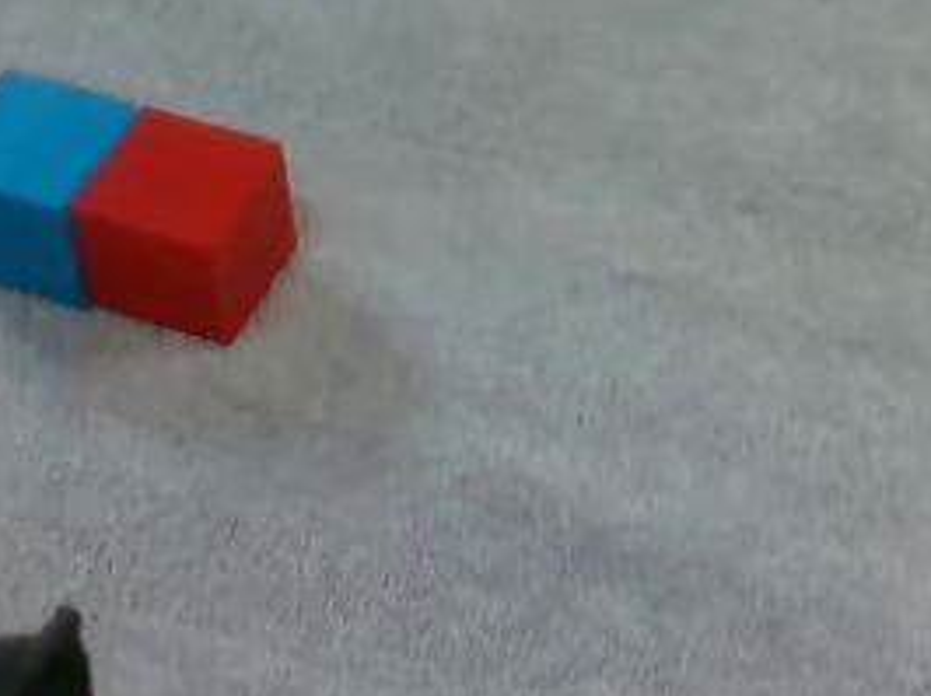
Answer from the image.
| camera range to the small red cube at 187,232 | 511 millimetres |
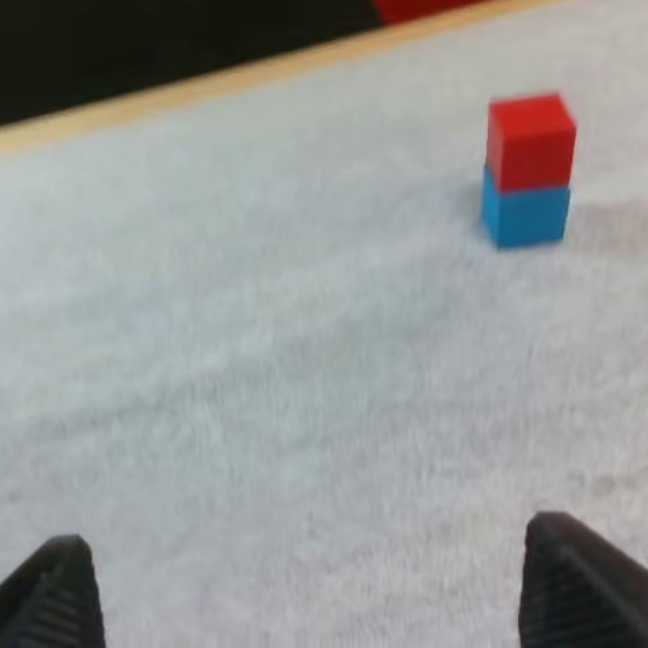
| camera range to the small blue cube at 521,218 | 471 millimetres |
